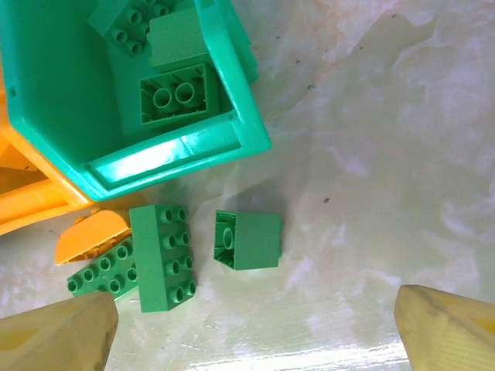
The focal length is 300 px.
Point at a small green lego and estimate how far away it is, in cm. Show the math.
Position in the image: (246, 236)
Edge pixels: (246, 269), (249, 212)
Apparent span = √((249 − 246)² + (269 − 212)²) = 57 px
Actual span ≈ 3.1 cm
Depth = focal length × actual span ÷ apparent span = 300 × 3.1 ÷ 57 = 16.3 cm
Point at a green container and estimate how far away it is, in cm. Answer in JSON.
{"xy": [80, 79], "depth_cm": 19.6}
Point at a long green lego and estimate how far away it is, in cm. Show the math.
Position in the image: (162, 255)
Edge pixels: (157, 205), (170, 309)
Apparent span = √((170 − 157)² + (309 − 205)²) = 105 px
Actual span ≈ 6.2 cm
Depth = focal length × actual span ÷ apparent span = 300 × 6.2 ÷ 105 = 17.7 cm
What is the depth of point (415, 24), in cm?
17.4
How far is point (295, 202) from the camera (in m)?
0.188
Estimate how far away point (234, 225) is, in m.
0.181
